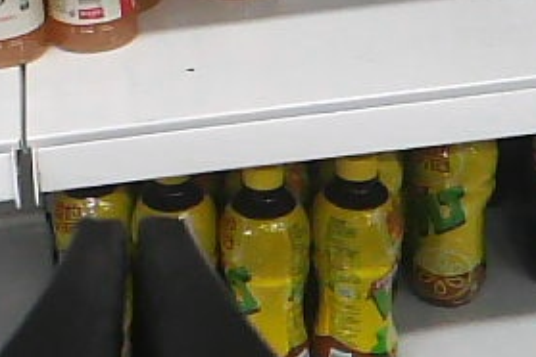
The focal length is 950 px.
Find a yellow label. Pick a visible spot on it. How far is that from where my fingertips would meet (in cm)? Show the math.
Where the fingertips would meet: at (129, 289), depth ≈ 12.0 cm
Yellow label: at (352, 238), depth ≈ 69.2 cm
Forward = object depth − fingertip depth = 69.2 − 12.0 = 57.2 cm
Right of the fingertips ≈ 16.3 cm
Down from the fingertips ≈ 10.6 cm
Total distance = √(forward² + right² + down²) = √(57.2² + 16.3² + 10.6²) = 60.4 cm
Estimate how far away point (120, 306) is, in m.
0.09
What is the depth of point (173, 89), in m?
0.61
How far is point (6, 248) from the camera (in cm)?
95.9
